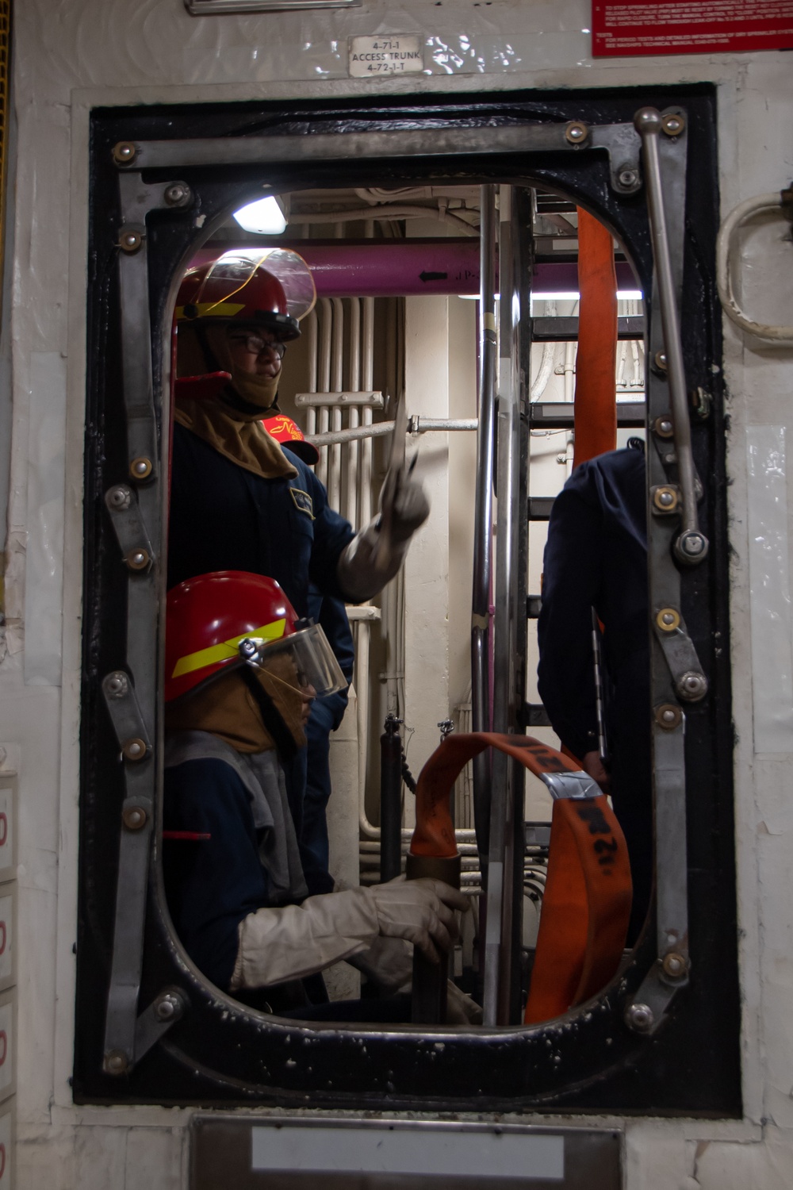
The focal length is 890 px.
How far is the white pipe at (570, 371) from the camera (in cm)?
471.9
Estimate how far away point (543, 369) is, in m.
4.691
